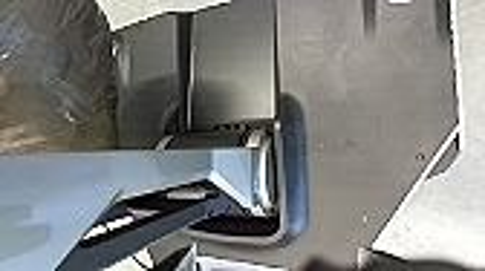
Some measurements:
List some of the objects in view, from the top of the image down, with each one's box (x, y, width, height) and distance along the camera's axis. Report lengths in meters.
clear plastic bag: [0, 0, 115, 156]; 0.260 m
gray rectangular panel: [193, 0, 81, 130]; 0.486 m

